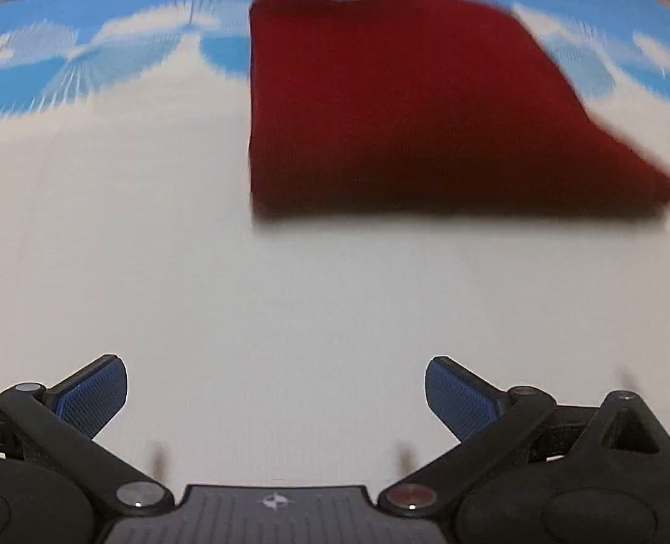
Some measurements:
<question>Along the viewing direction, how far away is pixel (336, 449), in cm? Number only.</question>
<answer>21.3</answer>
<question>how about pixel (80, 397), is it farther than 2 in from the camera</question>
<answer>Yes</answer>
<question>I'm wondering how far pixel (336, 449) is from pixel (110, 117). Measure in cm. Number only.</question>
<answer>35.8</answer>
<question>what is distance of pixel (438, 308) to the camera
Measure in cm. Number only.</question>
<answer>27.0</answer>
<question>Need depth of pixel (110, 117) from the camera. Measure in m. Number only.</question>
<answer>0.383</answer>
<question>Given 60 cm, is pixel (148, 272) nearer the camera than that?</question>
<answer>Yes</answer>
